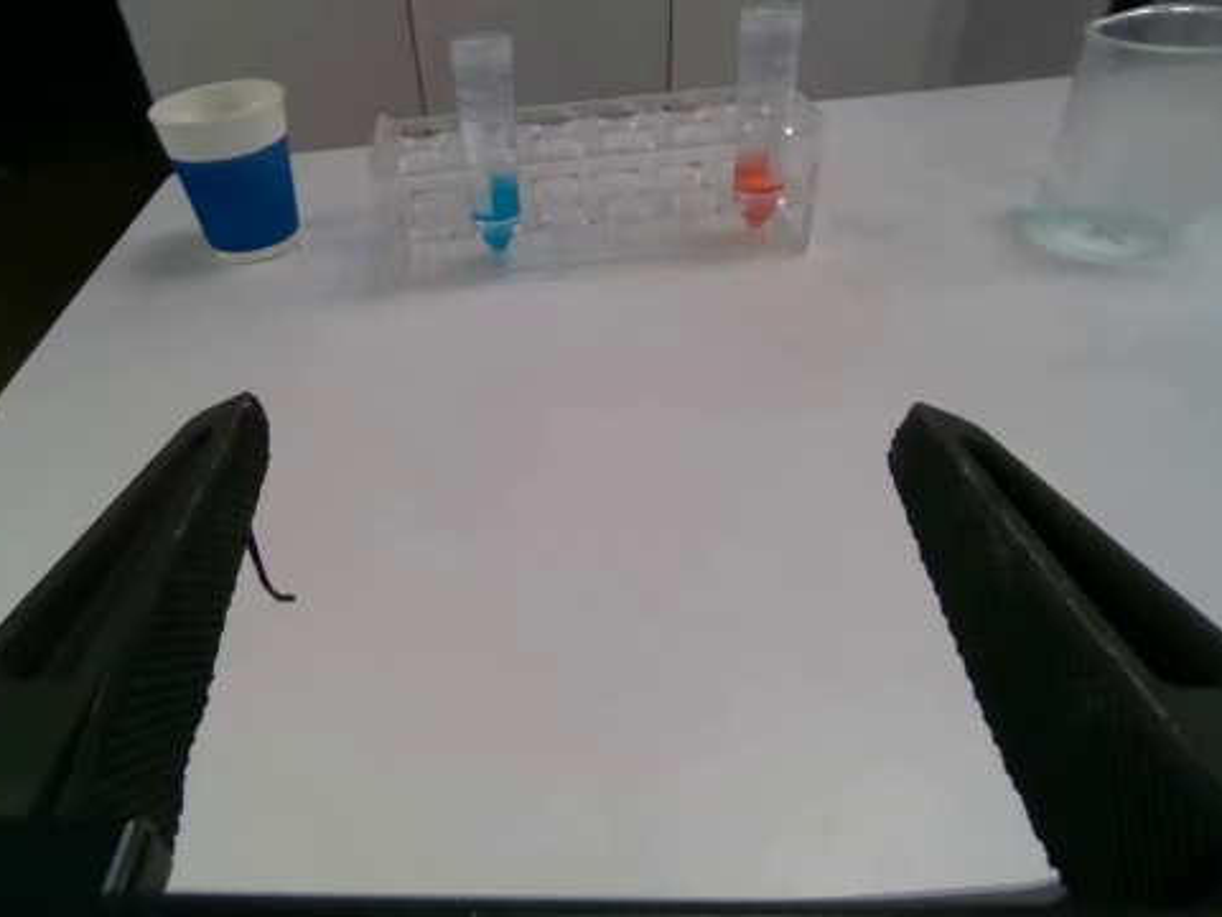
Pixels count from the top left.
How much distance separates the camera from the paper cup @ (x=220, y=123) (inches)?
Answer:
17.6 in
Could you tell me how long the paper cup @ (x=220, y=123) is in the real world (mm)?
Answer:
104 mm
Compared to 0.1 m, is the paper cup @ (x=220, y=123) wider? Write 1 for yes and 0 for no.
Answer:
0
